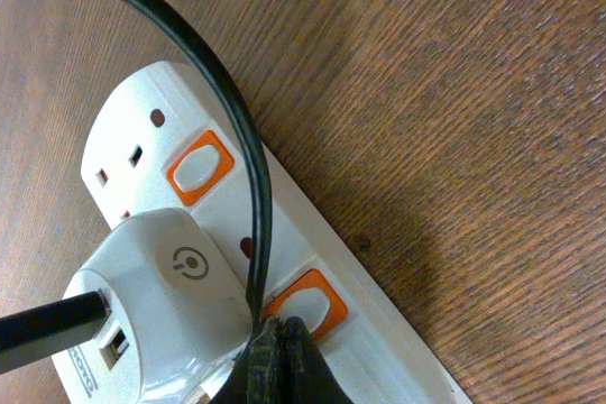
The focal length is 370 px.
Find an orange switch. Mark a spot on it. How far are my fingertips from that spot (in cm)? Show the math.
Where the fingertips would meet: at (285, 334), depth ~ 9.5 cm
Orange switch: at (203, 164), depth ~ 11.3 cm
Ahead = object depth - fingertip depth = 11.3 - 9.5 = 1.8 cm
Right of the fingertips ~ -2.5 cm
Down from the fingertips ~ -4.6 cm
Distance = sqrt(ahead**2 + right**2 + down**2) = sqrt(1.8**2 + (-2.5)**2 + (-4.6)**2) = 5.5 cm
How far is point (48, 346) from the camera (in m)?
0.08
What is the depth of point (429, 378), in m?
0.09
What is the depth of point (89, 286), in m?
0.09
